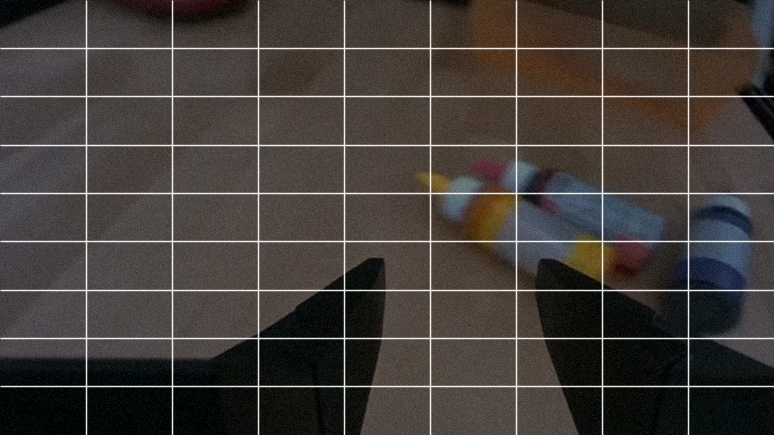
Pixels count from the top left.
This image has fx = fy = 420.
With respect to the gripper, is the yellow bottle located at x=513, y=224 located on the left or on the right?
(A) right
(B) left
(A)
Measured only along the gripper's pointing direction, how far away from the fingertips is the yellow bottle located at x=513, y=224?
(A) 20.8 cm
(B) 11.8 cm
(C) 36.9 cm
(B)
